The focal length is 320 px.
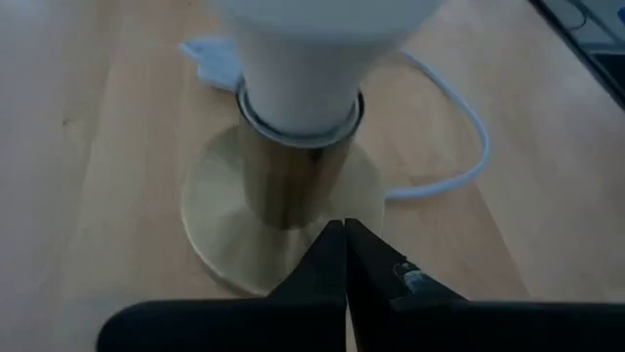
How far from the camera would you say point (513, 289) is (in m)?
0.158

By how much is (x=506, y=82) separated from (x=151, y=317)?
0.961 ft

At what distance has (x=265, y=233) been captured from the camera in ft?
0.451

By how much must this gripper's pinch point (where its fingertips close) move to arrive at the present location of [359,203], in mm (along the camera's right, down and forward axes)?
(14, -6, 58)

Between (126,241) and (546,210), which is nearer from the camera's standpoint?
(126,241)

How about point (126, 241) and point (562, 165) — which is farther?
point (562, 165)

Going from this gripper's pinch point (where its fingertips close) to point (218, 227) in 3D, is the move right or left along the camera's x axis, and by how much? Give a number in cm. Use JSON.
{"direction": "left", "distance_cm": 5.4}

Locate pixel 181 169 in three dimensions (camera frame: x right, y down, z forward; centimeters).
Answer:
(-7.1, -0.5, 16.8)

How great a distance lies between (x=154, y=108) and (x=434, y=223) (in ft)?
0.573

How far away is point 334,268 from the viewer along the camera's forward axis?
70 millimetres

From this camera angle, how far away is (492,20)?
305 millimetres

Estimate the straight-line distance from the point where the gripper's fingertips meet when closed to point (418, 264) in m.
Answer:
0.069

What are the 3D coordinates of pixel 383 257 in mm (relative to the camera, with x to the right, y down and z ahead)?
(16, 19, 76)

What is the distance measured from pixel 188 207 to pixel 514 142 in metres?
0.213

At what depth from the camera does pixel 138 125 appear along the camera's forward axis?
179 millimetres

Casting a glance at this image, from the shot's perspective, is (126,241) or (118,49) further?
(118,49)

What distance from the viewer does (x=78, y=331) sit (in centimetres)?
12.3

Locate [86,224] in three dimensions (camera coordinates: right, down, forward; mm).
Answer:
(-107, 21, 146)

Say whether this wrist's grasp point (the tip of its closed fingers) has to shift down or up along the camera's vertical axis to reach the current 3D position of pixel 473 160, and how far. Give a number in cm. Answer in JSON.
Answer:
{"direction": "up", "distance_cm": 3.0}

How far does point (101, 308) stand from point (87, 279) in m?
0.015

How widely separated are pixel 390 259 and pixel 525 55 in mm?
295

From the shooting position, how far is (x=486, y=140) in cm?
21.0

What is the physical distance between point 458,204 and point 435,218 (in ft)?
0.063

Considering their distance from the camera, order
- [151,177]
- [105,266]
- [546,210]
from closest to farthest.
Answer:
[105,266]
[151,177]
[546,210]

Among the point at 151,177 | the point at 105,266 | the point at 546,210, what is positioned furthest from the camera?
the point at 546,210

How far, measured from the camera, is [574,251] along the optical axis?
0.576 ft

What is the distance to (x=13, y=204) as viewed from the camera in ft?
0.478
